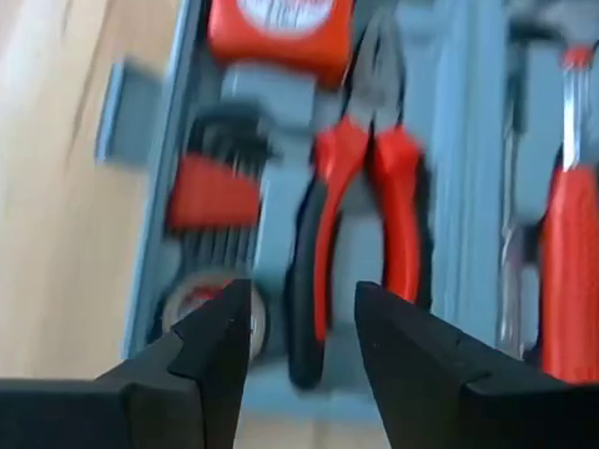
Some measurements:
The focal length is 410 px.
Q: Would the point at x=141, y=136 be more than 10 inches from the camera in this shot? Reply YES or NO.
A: NO
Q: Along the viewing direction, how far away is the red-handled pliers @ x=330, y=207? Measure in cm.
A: About 16.6 centimeters
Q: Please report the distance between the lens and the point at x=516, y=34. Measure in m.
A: About 0.193 meters
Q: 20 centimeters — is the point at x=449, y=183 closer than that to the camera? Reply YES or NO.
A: YES
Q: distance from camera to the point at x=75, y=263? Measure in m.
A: About 0.165 meters
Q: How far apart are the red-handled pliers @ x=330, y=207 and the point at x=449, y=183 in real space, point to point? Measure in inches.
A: About 2.0 inches
